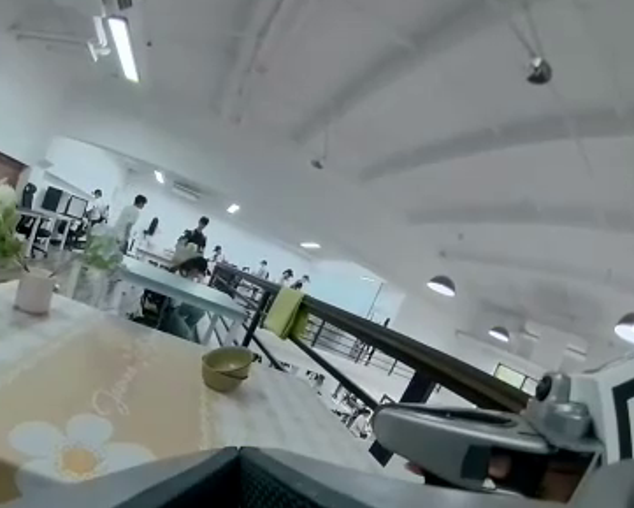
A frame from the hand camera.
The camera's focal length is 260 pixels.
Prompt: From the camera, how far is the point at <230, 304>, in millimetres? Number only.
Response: 1711

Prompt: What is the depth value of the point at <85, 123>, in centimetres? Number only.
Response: 311.9

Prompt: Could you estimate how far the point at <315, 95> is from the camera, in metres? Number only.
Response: 3.458

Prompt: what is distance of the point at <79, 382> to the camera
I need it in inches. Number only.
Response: 9.8

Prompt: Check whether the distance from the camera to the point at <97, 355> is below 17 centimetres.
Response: No.

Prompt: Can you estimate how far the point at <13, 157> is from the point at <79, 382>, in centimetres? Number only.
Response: 440.7

